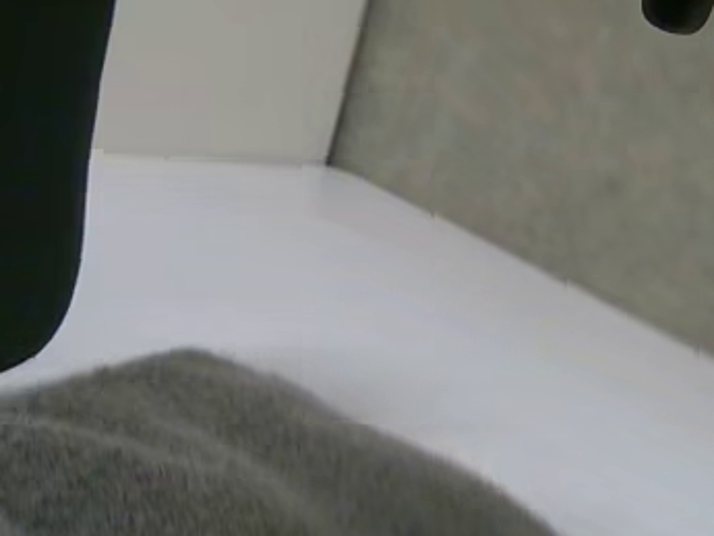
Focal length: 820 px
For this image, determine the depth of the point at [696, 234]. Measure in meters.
0.665
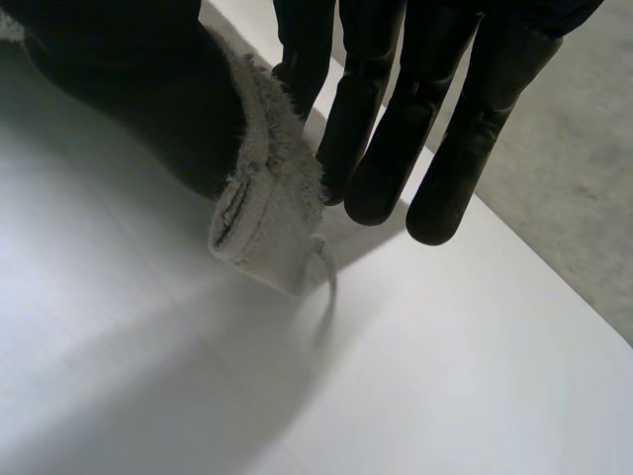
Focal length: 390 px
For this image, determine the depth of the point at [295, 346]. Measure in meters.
0.241
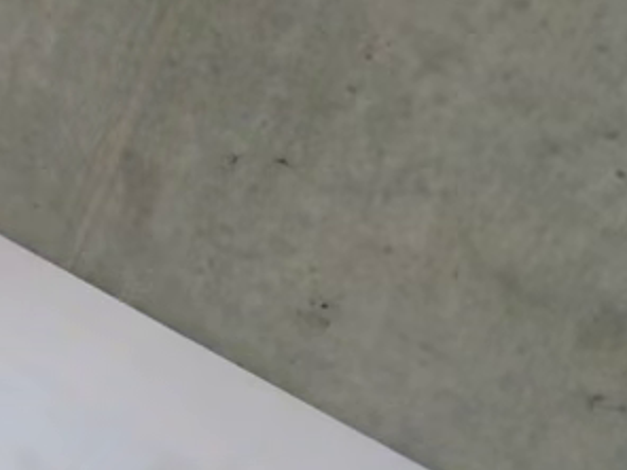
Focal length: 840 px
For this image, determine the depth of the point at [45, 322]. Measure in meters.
0.608
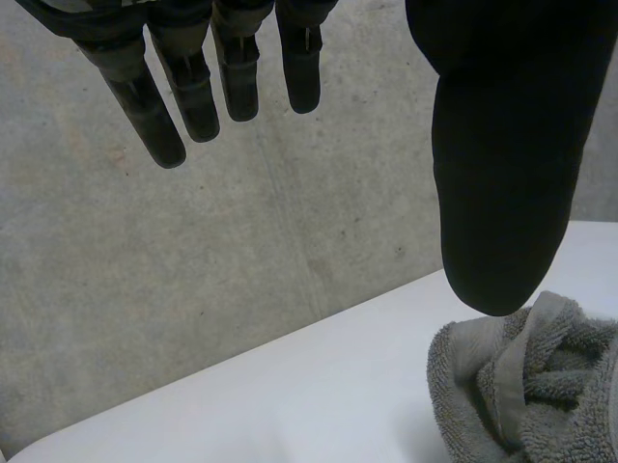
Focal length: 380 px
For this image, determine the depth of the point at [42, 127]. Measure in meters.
0.592
